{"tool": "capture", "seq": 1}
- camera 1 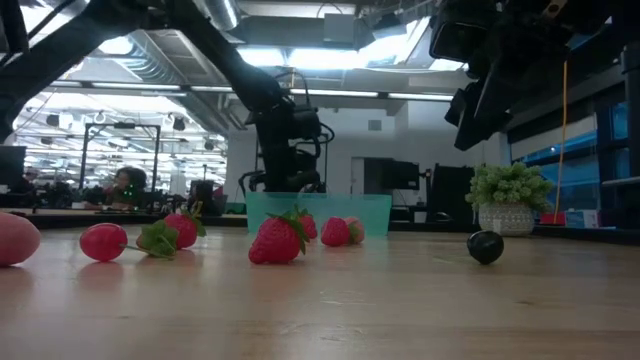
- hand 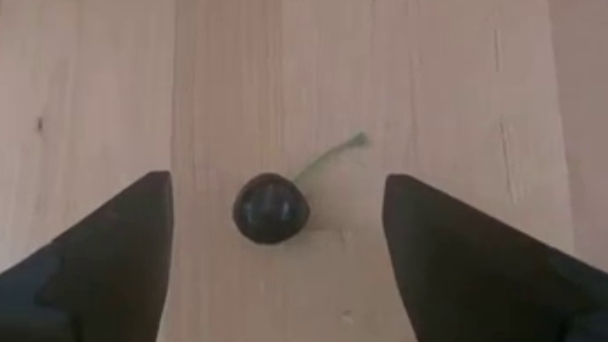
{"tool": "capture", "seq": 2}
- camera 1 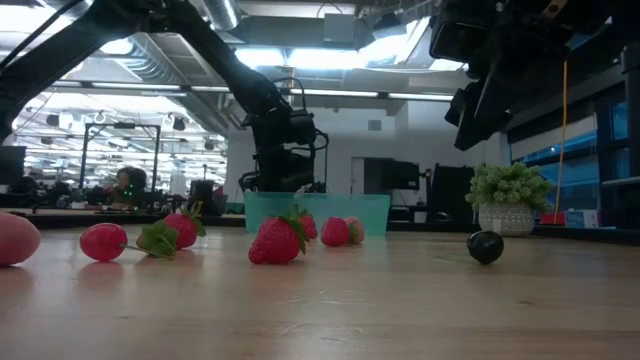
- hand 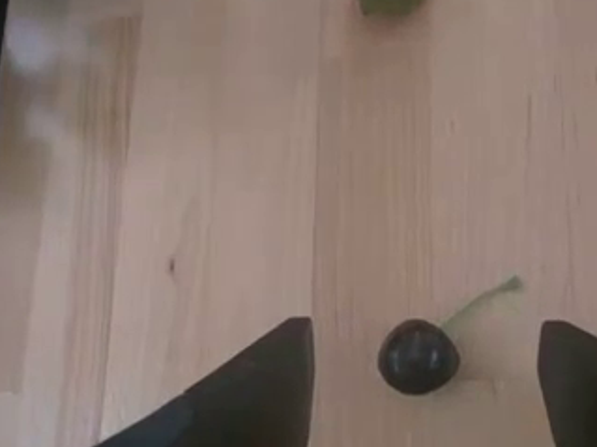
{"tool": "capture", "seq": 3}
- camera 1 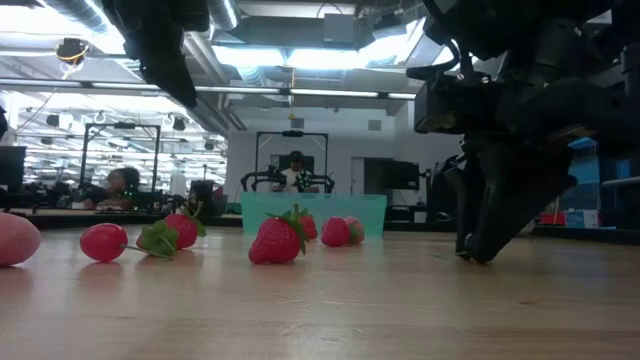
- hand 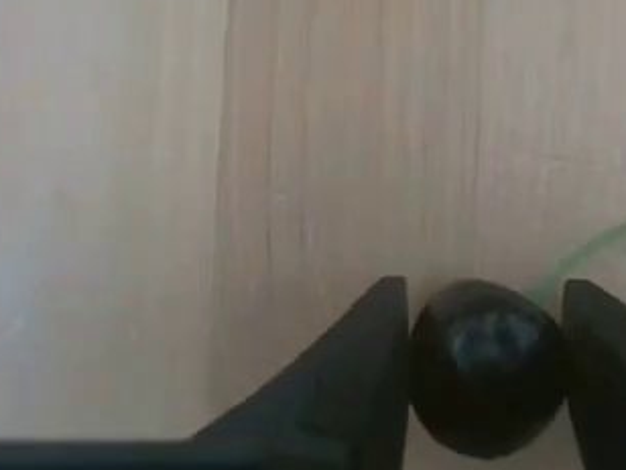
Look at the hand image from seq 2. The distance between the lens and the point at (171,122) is 28 centimeters.
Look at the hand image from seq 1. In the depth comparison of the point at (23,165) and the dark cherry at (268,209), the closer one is the dark cherry at (268,209).
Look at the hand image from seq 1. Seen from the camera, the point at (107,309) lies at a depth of 7 centimeters.
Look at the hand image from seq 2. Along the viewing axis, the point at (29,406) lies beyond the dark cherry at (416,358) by 9 centimeters.
